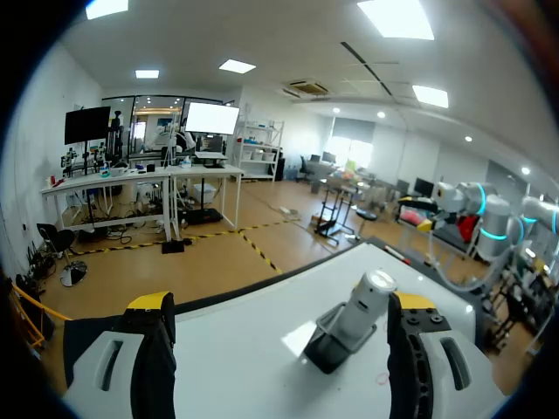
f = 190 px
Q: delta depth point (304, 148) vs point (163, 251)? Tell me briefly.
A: Approximately 4.06 meters.
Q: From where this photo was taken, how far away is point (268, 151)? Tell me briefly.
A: Close to 4.96 meters.
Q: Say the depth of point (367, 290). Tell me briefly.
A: Looks like 0.18 meters.
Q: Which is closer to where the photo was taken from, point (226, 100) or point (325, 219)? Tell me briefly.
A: Going with point (325, 219).
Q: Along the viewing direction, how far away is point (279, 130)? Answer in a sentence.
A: I'd estimate 4.77 meters.
